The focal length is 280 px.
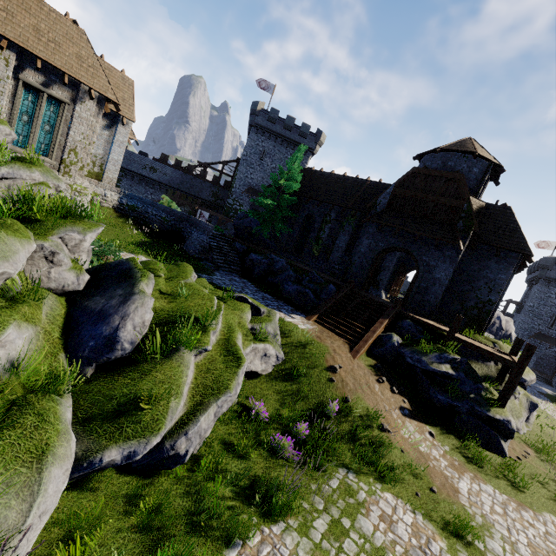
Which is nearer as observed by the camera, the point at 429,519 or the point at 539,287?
the point at 429,519

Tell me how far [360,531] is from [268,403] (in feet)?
13.2

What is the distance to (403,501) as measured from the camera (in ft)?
25.0

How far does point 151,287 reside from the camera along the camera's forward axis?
7340mm

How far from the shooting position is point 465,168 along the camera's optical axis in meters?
20.0

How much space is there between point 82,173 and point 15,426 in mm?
19411

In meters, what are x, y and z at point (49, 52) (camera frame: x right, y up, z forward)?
(-12.56, 12.42, 15.31)

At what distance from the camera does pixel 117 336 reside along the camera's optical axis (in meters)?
6.12

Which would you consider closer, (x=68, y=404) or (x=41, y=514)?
(x=41, y=514)

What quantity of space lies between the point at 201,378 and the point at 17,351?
3619mm

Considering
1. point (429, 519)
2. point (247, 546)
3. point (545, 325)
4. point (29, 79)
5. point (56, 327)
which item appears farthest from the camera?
point (545, 325)

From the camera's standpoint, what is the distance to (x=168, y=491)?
219 inches

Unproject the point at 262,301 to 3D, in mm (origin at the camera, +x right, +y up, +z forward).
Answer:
(-820, -1242, 15000)

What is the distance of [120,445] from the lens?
5.09 metres

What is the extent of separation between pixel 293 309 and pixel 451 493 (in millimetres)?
9685

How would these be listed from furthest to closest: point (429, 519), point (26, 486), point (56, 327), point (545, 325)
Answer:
point (545, 325)
point (429, 519)
point (56, 327)
point (26, 486)

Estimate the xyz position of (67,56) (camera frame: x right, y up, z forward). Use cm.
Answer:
(-1220, 1285, 1609)

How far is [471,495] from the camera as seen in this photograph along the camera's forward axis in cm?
891

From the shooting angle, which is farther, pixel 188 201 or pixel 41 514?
pixel 188 201

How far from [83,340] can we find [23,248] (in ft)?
7.16

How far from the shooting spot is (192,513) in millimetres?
5320

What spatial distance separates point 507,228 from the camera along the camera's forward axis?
1836 cm

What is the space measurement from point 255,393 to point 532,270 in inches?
2197
